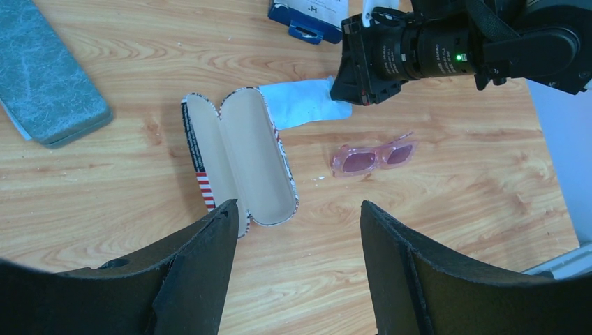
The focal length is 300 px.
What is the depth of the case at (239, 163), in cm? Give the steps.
Actual size ≈ 14.7 cm
Edges: (220, 105), (260, 224)
Size in the image = √((260 - 220)² + (224 - 105)²) = 126 px
Depth = focal length × actual size / size in the image = 300 × 14.7 / 126 = 35.0 cm
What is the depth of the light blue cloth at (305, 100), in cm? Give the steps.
Actual size ≈ 5.8 cm
Edges: (302, 80), (309, 121)
Size in the image = √((309 - 302)² + (121 - 80)²) = 42 px
Depth = focal length × actual size / size in the image = 300 × 5.8 / 42 = 41.4 cm
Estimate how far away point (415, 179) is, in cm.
47.6
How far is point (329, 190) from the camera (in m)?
0.406
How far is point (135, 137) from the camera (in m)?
0.320
